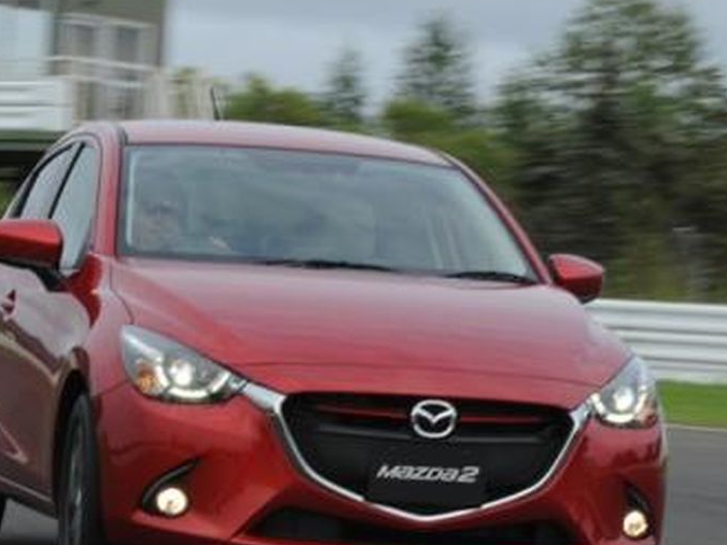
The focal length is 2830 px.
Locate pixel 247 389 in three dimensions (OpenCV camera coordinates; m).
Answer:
(-0.33, 0.33, 8.02)

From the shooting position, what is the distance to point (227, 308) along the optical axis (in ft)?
27.3

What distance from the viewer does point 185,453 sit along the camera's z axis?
8033 mm

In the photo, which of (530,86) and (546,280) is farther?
(530,86)

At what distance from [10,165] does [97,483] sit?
3457 cm

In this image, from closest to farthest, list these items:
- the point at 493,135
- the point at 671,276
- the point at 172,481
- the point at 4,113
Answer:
the point at 172,481 → the point at 671,276 → the point at 4,113 → the point at 493,135

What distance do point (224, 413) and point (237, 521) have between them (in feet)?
1.02

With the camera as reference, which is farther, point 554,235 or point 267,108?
point 267,108

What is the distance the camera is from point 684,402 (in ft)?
71.7

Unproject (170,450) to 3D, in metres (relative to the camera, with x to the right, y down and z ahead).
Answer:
(-0.55, 0.51, 8.04)

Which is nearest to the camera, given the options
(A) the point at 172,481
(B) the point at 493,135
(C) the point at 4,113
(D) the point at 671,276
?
(A) the point at 172,481

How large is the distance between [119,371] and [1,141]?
3259 cm

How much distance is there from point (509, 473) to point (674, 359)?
1592 cm

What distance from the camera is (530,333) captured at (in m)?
8.49

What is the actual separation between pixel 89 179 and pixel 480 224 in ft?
4.44

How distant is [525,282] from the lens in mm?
9343

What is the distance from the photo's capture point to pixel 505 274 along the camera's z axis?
938 centimetres

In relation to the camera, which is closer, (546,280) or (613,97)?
(546,280)

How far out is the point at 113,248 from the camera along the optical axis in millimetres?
9040

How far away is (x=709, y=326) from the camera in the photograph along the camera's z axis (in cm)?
2377

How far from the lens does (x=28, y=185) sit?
36.5 feet

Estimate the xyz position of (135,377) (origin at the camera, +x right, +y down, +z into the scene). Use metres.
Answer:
(-0.66, 0.30, 8.16)

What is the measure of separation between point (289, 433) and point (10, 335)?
2001mm
